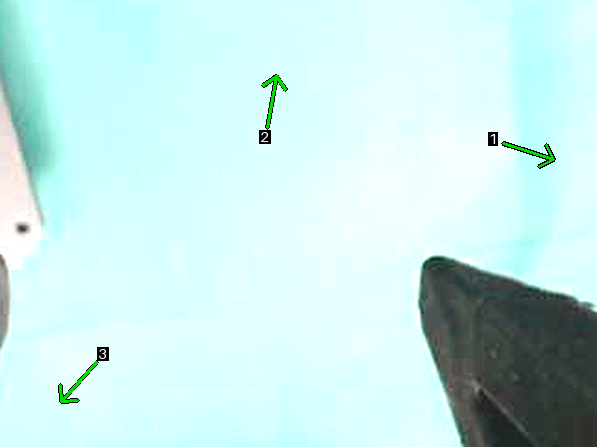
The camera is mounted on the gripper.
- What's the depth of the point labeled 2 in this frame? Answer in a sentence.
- The point labeled 2 appears at a camera distance of 0.423 metres.
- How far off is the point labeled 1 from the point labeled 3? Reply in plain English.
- Straight-line distance, the point labeled 3 to the point labeled 1: 0.217 metres.
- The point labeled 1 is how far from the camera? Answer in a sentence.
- The depth at the point labeled 1 is 0.457 metres.
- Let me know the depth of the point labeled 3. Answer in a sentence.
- In camera coordinates, the point labeled 3 has a depth of 0.475 metres.
